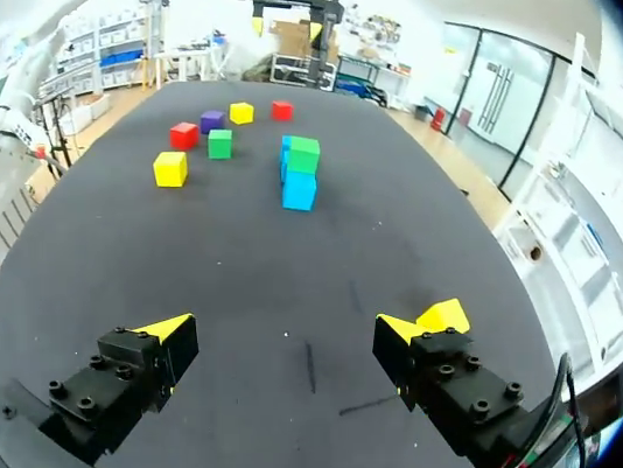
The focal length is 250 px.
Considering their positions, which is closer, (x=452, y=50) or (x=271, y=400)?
(x=271, y=400)

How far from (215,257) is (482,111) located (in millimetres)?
4602

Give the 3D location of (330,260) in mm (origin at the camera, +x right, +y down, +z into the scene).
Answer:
(17, 24, 223)

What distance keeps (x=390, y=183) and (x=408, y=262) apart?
14.9 cm

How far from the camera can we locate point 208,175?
0.271 meters

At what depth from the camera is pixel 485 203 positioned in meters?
2.260

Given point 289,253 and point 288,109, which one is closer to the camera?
point 289,253

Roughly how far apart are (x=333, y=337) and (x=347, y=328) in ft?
0.047

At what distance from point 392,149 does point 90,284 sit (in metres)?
0.512

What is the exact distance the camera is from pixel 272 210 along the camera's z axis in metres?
0.252

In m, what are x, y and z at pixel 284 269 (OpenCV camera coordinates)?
(-0.023, 0.029, 0.205)

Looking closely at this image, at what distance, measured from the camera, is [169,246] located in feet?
0.625

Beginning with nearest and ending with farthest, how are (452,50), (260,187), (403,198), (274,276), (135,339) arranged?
(135,339)
(274,276)
(260,187)
(403,198)
(452,50)

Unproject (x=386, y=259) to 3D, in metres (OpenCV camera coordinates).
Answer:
(0.075, 0.026, 0.238)

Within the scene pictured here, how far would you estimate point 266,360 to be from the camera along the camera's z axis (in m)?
0.148

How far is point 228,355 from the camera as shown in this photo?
14.3cm

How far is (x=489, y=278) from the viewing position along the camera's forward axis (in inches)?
10.11

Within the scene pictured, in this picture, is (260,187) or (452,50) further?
(452,50)

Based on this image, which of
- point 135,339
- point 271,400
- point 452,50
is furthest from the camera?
point 452,50

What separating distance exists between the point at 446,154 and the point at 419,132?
0.650m

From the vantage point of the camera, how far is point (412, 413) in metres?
0.134

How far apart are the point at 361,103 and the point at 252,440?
0.809 metres

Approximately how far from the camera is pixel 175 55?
1510mm
